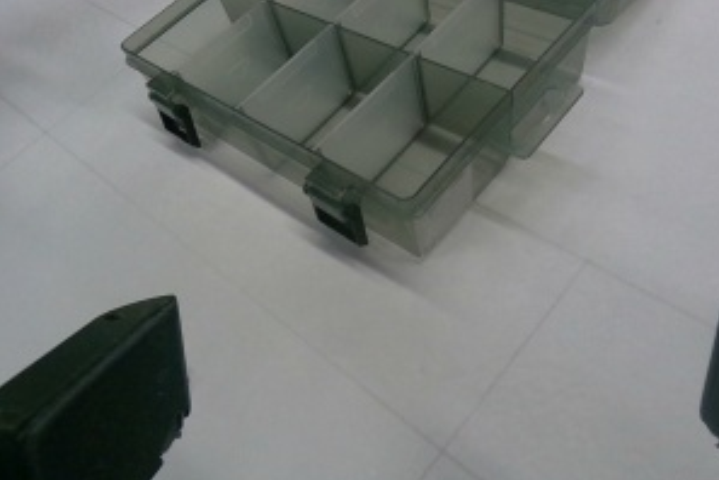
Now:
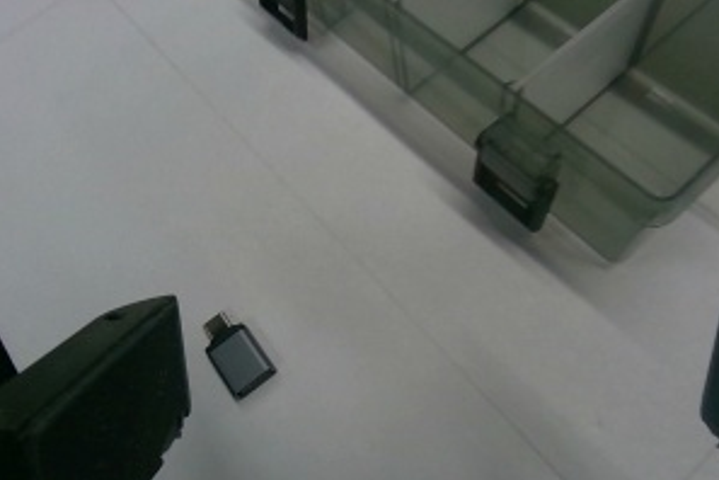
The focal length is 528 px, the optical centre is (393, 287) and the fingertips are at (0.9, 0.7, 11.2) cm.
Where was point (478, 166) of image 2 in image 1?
[315, 208]
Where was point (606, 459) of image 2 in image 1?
[426, 394]
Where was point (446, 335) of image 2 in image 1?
[308, 331]
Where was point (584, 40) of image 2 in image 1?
[365, 107]
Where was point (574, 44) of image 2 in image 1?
[357, 112]
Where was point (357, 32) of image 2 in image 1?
[235, 136]
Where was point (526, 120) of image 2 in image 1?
[328, 169]
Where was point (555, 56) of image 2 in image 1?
[343, 122]
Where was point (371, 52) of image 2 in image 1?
[246, 147]
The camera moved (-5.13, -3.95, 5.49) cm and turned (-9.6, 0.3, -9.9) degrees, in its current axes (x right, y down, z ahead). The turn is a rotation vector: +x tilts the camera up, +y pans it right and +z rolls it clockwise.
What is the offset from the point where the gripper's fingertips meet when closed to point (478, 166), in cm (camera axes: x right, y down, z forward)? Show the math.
In image 1: (315, 208)
Lens distortion: small
Corrected for the turn = (315, 208) rotated by (9.6, -0.3, 9.9) degrees = (332, 101)
Shift in x = 332 - 478 = -146 px
Pixels from centre = 332 - 393 = -61 px
Depth = (focal length × move right - pixels from centre × move ahead) / shift = (528 × (-5.13) - (-61) × 5.49) / (-146) = (-2708.64 - (-334.89)) / (-146) = -2373.75 / (-146) = 16.3 cm
Right of the camera = (x - centre x) × depth / focal length = (478 - 393) × 16.3 / 528 = 2.6 cm
Down from the camera = (y - centre y) × depth / focal length = (166 - 287) × 16.3 / 528 = -3.7 cm
Offset = (right, down, depth) - fingertips = (2.6, -3.7, 16.3) - (0.9, 0.7, 11.2) = (1.7, -4.4, 5.1) cm
Between the fingers? no
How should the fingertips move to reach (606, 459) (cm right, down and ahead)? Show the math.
In image 1: (426, 394)
Lens distortion: small
Corrected for the turn = (426, 394) rotated by (9.6, -0.3, 9.9) degrees = (412, 308)
Shift in x = 412 - 606 = -194 px
Pixels from centre = 412 - 393 = 19 px
Depth = (focal length × move right - pixels from centre × move ahead) / shift = (528 × (-5.13) - 19 × 5.49) / (-194) = (-2708.64 - 104.31) / (-194) = -2812.95 / (-194) = 14.5 cm
Right of the camera = (x - centre x) × depth / focal length = (606 - 393) × 14.5 / 528 = 5.8 cm
Down from the camera = (y - centre y) × depth / focal length = (459 - 287) × 14.5 / 528 = 4.7 cm
Offset = (right, down, depth) - fingertips = (5.8, 4.7, 14.5) - (0.9, 0.7, 11.2) = (4.9, 4.0, 3.3) cm
Between the fingers? no
